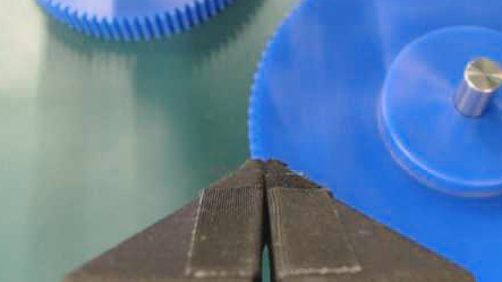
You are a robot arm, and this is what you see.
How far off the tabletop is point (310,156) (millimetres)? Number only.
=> 53
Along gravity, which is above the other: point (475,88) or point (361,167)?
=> point (475,88)
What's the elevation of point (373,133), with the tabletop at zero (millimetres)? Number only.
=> 54
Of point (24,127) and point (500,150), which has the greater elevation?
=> point (500,150)
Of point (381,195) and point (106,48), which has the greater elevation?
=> point (381,195)
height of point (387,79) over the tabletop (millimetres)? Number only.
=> 62
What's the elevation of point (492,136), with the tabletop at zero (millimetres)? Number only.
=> 62
